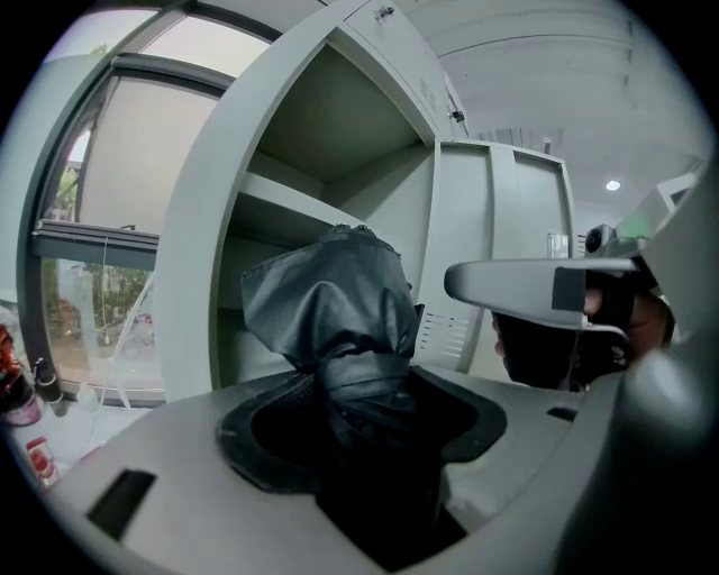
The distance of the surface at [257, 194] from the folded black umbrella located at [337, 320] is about 13.1 centimeters.
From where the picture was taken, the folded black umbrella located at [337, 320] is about 9.2 centimeters away.
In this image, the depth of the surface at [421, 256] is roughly 26.8 centimeters.
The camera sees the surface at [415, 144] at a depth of 28.7 centimeters.
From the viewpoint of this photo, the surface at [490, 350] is 20.3 centimeters away.
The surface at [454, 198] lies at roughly 24.2 centimeters from the camera.
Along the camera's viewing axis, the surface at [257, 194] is 12.5 centimeters out.
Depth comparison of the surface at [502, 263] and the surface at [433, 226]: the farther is the surface at [433, 226].
